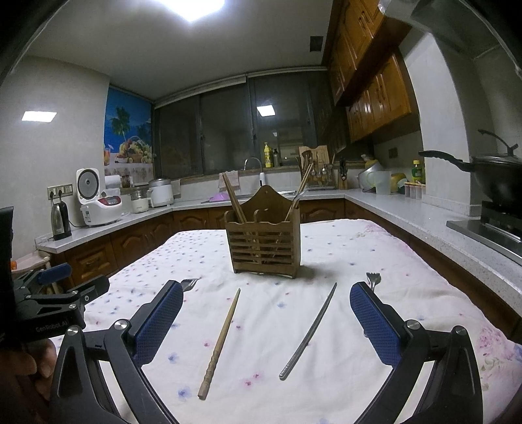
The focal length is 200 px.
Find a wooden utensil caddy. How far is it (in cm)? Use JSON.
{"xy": [265, 245], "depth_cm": 40.0}
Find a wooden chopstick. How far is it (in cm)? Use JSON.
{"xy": [204, 390], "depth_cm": 15.0}
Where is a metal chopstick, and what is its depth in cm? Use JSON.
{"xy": [299, 351], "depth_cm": 20.4}
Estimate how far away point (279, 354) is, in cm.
20.4
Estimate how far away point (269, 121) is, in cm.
202.1
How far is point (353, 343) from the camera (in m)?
0.199
